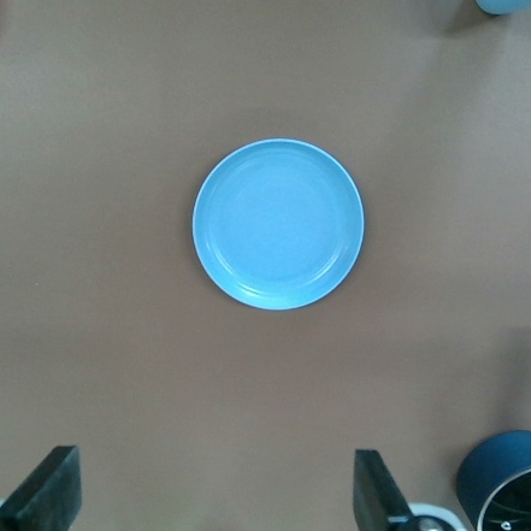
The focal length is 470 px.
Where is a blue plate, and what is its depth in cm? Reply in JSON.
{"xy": [277, 213], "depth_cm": 55.4}
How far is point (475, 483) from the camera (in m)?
0.607
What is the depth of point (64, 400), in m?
0.629
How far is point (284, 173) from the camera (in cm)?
54.2
